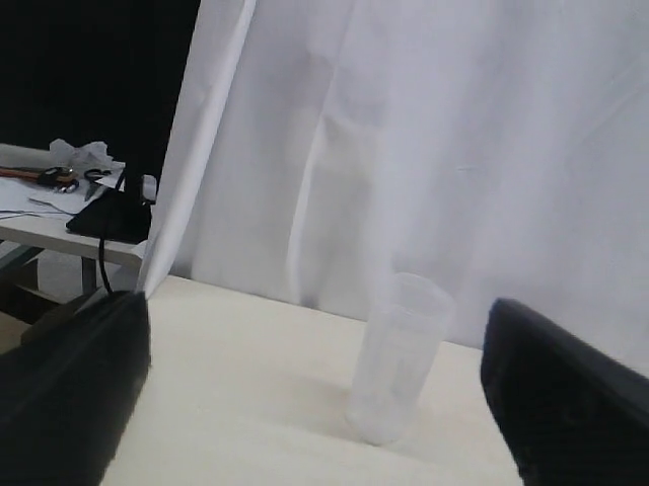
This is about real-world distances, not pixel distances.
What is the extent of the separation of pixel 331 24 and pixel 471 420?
492 millimetres

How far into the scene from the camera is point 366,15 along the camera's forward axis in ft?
1.870

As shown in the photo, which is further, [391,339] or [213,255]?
[213,255]

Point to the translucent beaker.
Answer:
[398, 374]

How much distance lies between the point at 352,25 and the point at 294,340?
0.401m

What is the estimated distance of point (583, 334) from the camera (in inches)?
28.26

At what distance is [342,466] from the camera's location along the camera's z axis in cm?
49.8

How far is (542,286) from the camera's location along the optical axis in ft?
2.279

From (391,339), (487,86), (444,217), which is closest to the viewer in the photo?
(391,339)

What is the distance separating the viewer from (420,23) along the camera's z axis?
22.45 inches

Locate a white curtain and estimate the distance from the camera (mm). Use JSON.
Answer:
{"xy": [426, 133], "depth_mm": 623}

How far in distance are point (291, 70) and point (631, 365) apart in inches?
25.01

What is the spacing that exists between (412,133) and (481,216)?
0.148 m

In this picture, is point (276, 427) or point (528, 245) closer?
point (276, 427)

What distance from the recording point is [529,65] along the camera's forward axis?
1.905 ft

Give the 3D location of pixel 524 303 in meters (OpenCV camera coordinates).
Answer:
(0.284, 0.117, 0.706)

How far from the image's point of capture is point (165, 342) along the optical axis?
2.012ft

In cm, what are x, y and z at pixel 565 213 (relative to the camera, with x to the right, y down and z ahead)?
(31.4, -0.9, 65.0)

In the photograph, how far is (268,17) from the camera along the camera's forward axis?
57.9cm
